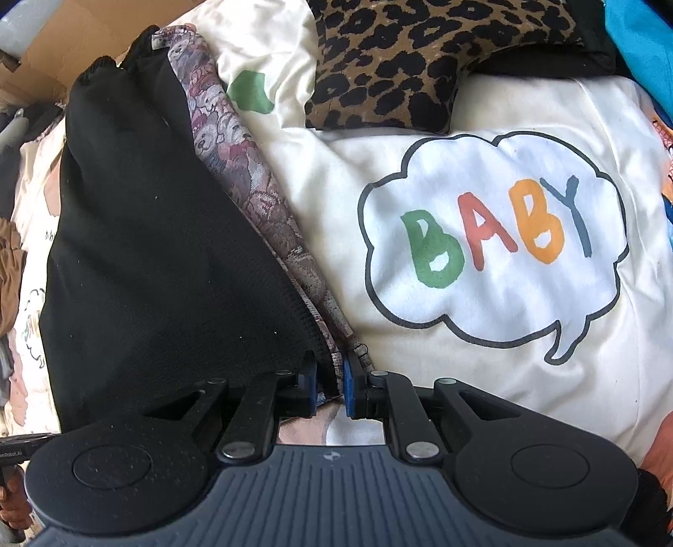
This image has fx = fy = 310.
Are the camera and the spot at pixel (x=372, y=338) separated by more than 7 cm?
yes
How much distance separates the camera from the spot at pixel (x=349, y=205), in cm? A rough figure will do.
Around 18 cm.
For the spot at pixel (x=261, y=117) and the spot at pixel (x=581, y=351), how much farther from the camera is the first, in cm? A rough figure will do.
Depth difference is 9 cm.
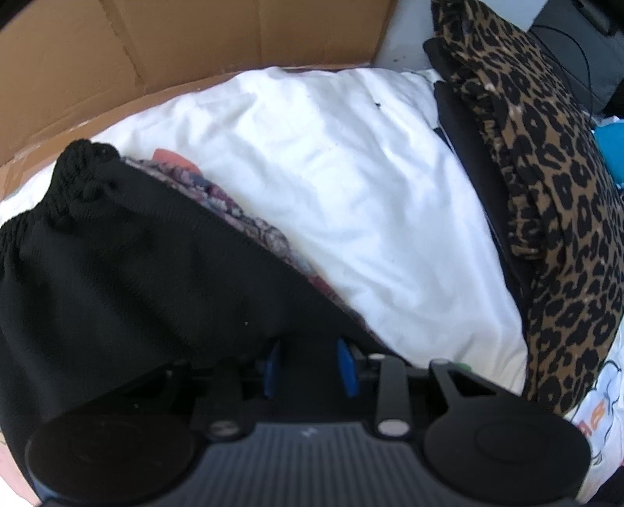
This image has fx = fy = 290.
Are the camera and the spot at pixel (x=224, y=268) separated by more than 20 cm?
no
How much distance separates the camera from the spot at pixel (x=355, y=48), in cm? A rough figure will do.
Around 20 cm.
For the spot at pixel (x=509, y=259) and the spot at pixel (x=245, y=302), how much farther from the camera is the first, in cm? A rough figure will do.
Depth difference is 3 cm.
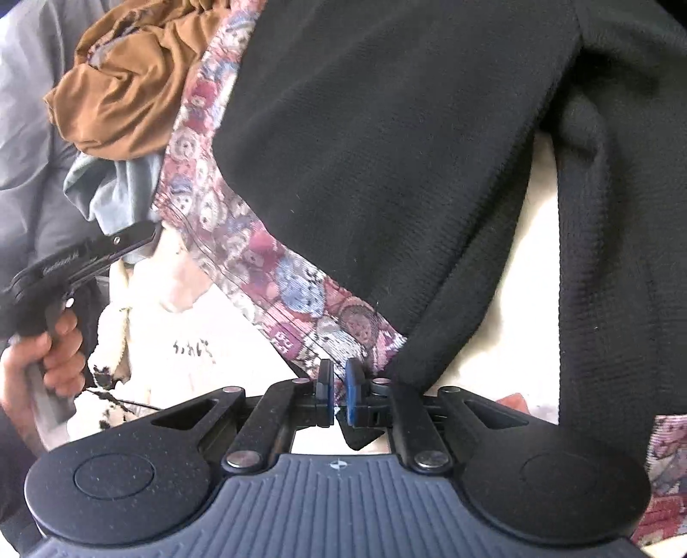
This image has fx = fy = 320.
Are the camera and the spot at pixel (x=451, y=293) separated by more than 5.8 cm?
yes
How much distance separates the camera from the spot at pixel (x=468, y=94), in cm? A rough figure will do.
Around 10 cm.
For the spot at pixel (x=223, y=121) and the spot at pixel (x=246, y=198), how much farther from the camera is the first, in cm? A rough figure will do.
Depth difference is 3 cm.
